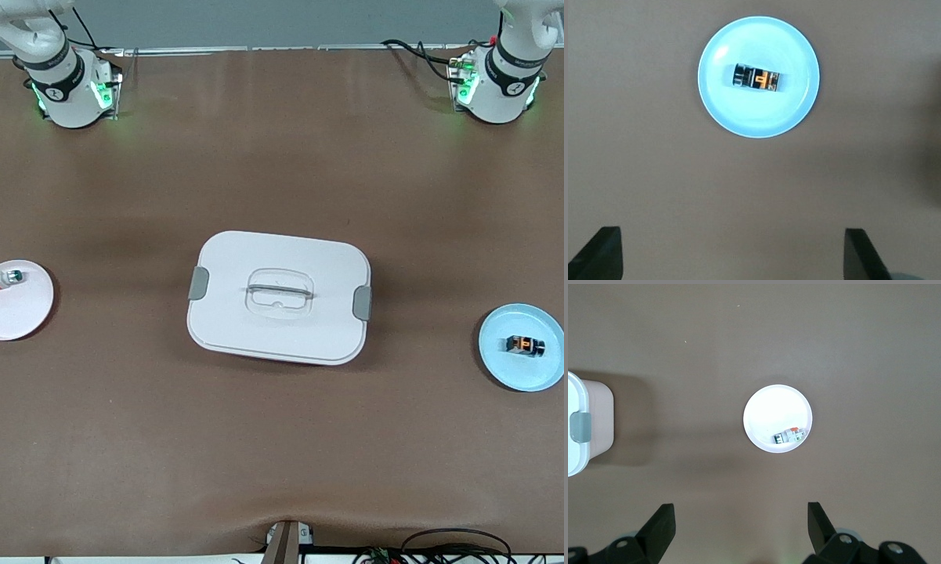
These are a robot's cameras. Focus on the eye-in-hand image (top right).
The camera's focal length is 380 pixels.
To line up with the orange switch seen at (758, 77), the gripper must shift right.
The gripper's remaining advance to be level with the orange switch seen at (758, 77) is 40.4 cm.
